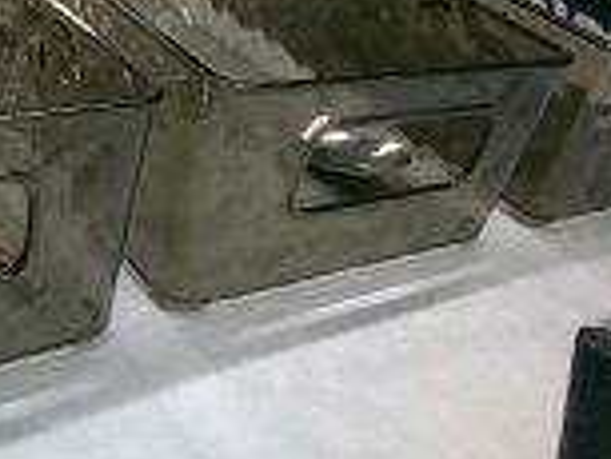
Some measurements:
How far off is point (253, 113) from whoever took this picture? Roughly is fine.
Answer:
23 cm
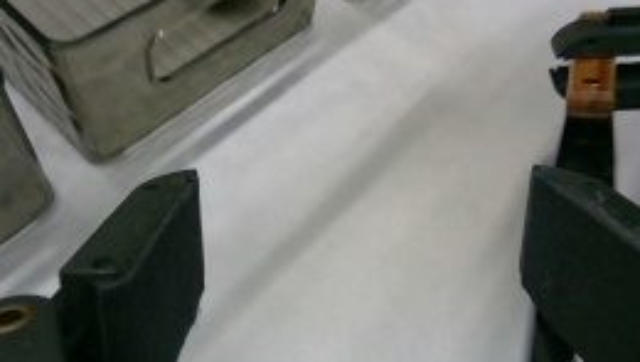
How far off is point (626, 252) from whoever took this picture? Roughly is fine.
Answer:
7 cm
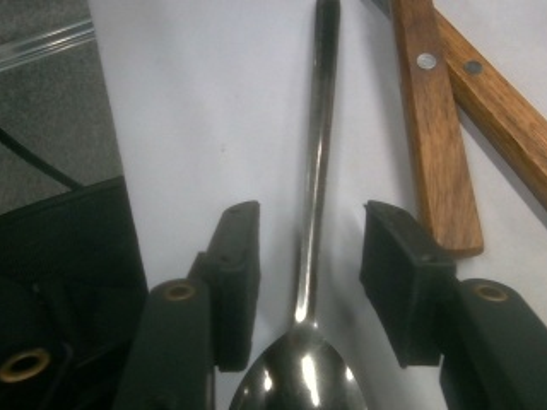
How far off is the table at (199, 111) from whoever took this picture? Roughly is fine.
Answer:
14 cm
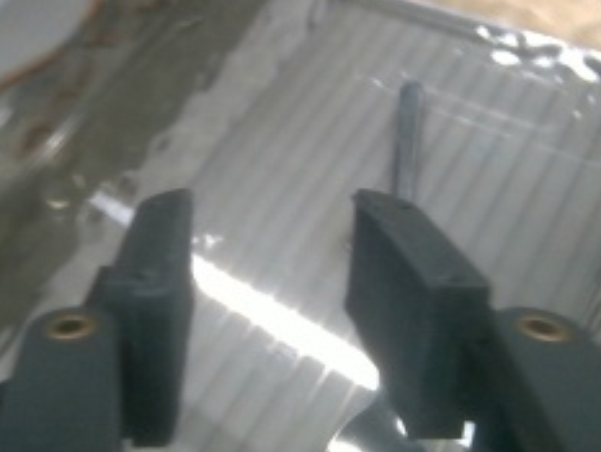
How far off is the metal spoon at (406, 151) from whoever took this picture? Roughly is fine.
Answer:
24 cm
